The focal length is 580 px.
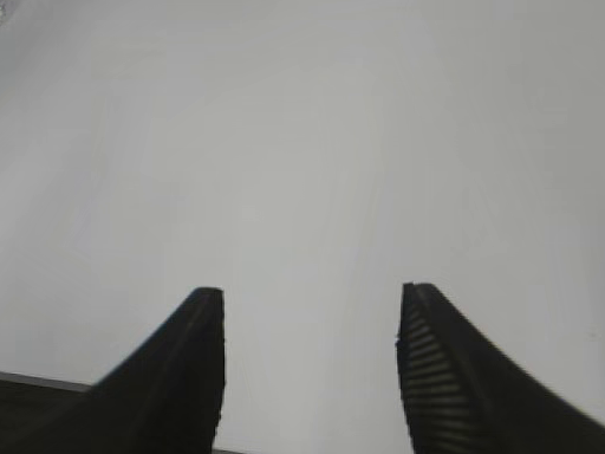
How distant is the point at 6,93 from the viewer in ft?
1.589

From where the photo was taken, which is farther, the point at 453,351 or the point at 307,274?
the point at 307,274

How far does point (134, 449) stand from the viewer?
6.8 cm

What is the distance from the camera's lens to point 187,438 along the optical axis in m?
0.092

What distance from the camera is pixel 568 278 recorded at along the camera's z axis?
1.310ft

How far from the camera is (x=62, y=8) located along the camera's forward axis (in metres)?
0.552

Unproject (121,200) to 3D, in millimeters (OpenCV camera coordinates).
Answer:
(-131, -19, 426)

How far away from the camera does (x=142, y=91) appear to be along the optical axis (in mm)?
493

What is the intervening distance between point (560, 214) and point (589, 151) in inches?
2.98

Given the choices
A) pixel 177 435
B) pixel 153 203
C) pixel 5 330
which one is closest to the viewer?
pixel 177 435

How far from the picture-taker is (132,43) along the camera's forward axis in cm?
52.8

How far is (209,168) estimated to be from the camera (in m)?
0.446

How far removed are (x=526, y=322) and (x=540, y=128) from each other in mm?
186

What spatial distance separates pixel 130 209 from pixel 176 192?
0.035m

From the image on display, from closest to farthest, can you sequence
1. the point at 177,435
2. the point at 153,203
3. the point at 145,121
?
the point at 177,435, the point at 153,203, the point at 145,121

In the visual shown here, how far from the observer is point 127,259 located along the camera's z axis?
0.398 m

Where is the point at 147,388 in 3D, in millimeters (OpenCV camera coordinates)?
(-21, 22, 82)

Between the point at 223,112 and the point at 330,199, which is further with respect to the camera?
the point at 223,112

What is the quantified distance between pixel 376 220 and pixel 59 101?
0.278 meters

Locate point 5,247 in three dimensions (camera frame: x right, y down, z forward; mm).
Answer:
(-199, 14, 400)

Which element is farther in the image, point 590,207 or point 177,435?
point 590,207

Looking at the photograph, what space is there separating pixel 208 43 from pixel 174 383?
1.614 feet

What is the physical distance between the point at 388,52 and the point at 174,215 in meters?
0.257
